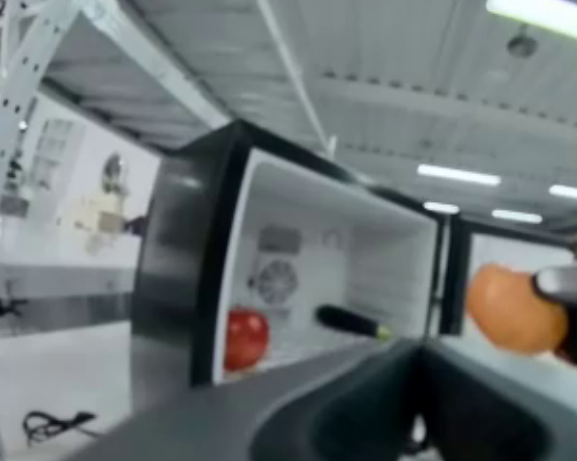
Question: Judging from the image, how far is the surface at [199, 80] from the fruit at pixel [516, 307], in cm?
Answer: ~165.2 cm

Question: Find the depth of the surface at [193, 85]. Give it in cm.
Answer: It's 147.9 cm away.

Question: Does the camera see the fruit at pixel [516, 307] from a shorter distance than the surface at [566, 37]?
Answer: Yes.

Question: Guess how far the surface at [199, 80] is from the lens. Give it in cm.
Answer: The surface at [199, 80] sits about 145.2 cm away.

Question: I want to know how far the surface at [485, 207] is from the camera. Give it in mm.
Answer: About 4404 mm from the camera.

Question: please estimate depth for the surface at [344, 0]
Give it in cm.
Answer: I'd estimate 172.1 cm.

